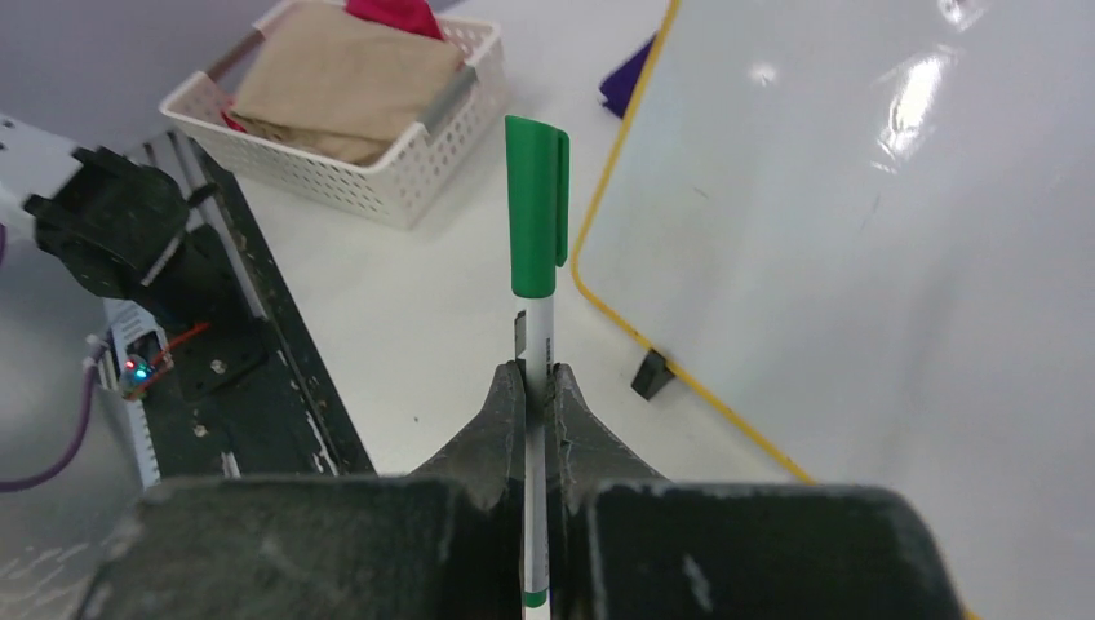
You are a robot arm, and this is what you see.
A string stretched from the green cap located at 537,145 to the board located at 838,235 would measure 21.3 cm.
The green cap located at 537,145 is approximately 1.3 cm in width.
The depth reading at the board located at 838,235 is 27.5 cm.
